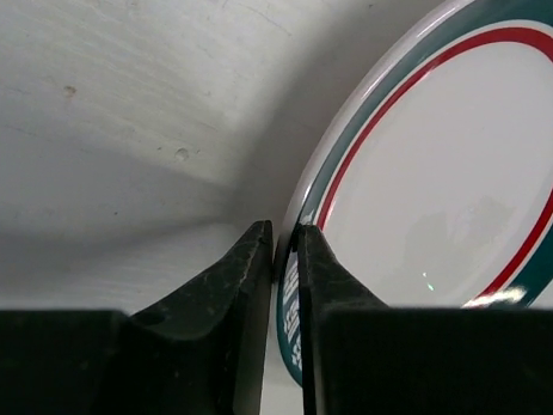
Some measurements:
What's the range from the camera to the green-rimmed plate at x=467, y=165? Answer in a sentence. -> The depth is 19.5 cm.
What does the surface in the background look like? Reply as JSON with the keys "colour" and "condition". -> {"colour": "off-white", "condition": "marked with small specks and scuffs"}
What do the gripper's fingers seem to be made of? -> They seem to be made of black plastic or rubber.
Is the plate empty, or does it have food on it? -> It's empty.
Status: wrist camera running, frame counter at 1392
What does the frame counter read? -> 1392
